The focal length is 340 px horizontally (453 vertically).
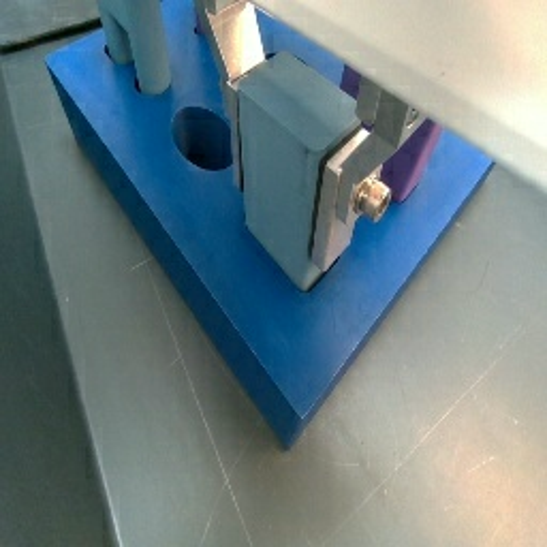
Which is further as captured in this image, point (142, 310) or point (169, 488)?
point (142, 310)

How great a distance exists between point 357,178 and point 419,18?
0.04 metres

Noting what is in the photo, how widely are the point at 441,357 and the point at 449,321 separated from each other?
0.02 meters

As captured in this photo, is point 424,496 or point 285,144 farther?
point 424,496

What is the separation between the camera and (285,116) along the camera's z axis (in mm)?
114

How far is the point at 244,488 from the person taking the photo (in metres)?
0.17

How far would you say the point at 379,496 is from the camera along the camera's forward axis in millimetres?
167

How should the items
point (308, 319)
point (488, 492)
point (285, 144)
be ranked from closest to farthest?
point (285, 144) → point (308, 319) → point (488, 492)

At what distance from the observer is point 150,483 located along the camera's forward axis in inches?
6.39

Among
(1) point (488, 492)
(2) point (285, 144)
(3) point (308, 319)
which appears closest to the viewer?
(2) point (285, 144)

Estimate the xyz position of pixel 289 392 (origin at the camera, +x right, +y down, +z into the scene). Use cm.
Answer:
(0.9, 3.6, 13.8)

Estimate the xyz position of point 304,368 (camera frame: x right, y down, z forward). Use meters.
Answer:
(0.016, 0.030, 0.143)

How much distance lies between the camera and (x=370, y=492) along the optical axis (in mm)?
168

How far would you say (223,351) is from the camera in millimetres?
184

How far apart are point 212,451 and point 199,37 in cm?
20.5

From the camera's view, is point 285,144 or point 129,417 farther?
point 129,417

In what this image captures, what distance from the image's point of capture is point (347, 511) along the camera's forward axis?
0.16 metres

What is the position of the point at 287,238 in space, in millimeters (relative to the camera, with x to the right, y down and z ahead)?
(9, -12, 141)

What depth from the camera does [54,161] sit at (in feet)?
0.80

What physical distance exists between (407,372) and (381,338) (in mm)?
20

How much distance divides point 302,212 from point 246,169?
0.03 meters

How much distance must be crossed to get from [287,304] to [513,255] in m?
0.19

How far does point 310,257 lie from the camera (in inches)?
5.52
